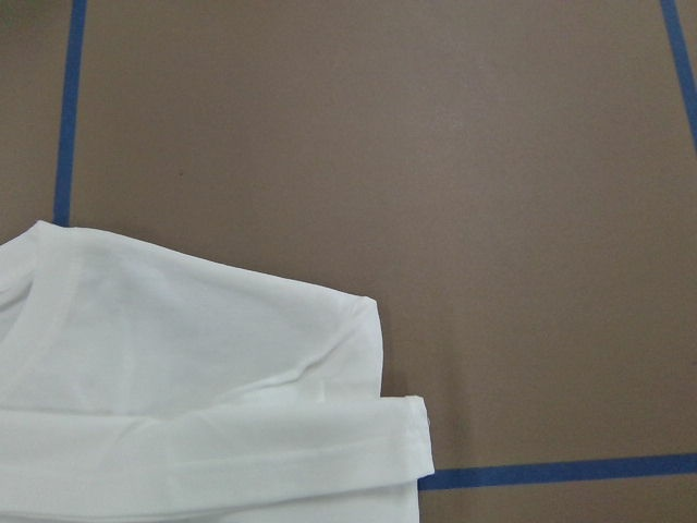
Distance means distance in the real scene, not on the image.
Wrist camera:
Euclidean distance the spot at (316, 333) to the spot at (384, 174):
4.2 inches
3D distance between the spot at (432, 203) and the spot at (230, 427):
6.9 inches
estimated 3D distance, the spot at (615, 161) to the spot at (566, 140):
1.3 inches
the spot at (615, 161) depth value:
12.2 inches
